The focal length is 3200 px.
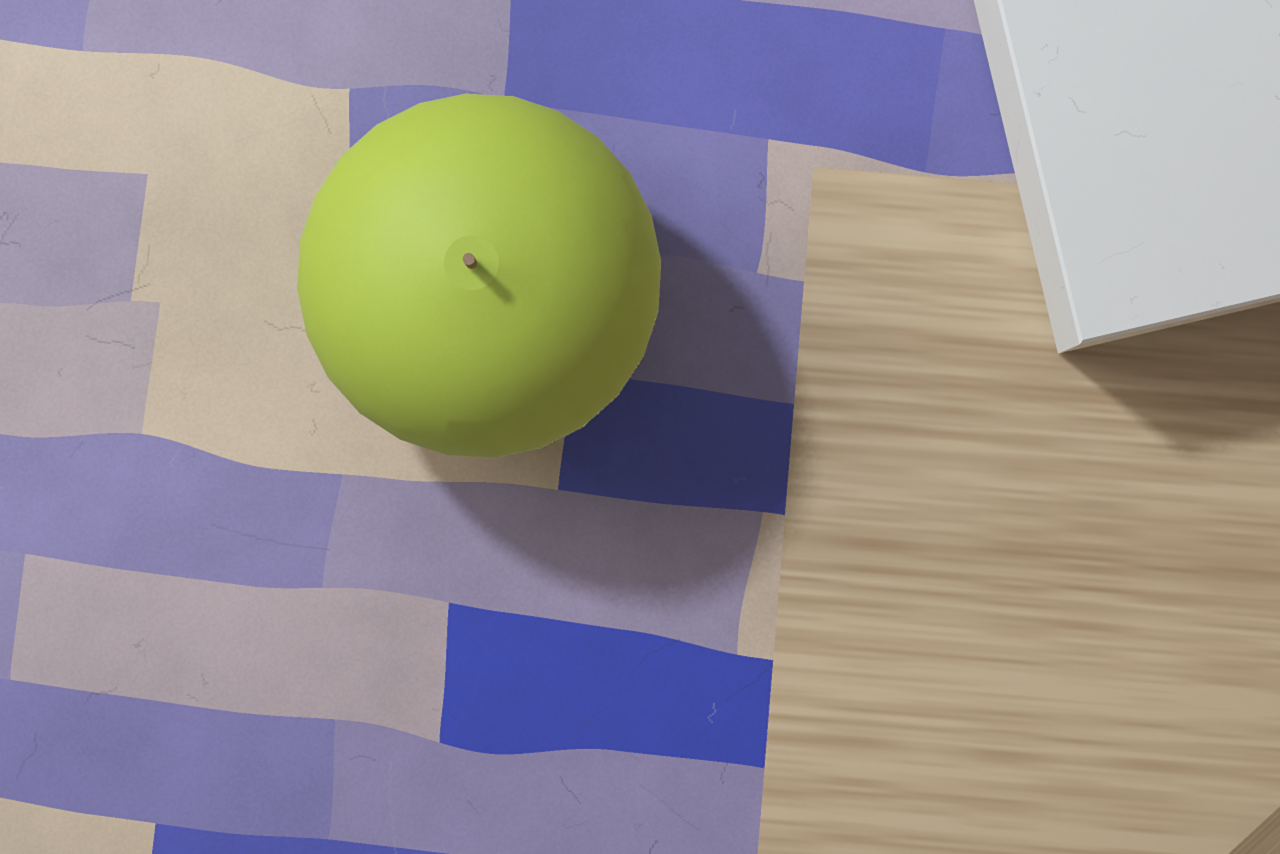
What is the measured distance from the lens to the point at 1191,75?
2.308 ft

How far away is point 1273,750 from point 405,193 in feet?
0.788

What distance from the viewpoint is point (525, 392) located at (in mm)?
676

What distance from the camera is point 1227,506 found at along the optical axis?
73.9 centimetres

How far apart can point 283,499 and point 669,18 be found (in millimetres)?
143

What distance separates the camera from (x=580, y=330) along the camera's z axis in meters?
0.674

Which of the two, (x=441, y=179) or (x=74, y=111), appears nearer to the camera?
(x=441, y=179)

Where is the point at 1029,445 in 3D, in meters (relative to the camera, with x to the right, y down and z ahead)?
(0.090, 0.004, 0.739)

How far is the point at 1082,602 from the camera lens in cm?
73.8

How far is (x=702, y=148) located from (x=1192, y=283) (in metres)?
0.119

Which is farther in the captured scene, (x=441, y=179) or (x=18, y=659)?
(x=18, y=659)

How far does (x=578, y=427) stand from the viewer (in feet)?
2.290

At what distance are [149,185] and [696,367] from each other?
0.134m

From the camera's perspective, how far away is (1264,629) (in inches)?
29.05

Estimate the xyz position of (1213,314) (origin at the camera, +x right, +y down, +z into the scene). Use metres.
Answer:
(0.128, -0.025, 0.715)

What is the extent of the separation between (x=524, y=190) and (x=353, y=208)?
37mm

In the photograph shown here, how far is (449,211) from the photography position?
2.194 feet

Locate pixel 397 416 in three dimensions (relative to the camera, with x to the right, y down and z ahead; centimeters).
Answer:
(-5.2, -0.2, 68.5)

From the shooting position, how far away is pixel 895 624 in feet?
2.421

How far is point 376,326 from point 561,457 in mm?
81

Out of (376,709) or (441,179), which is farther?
(376,709)
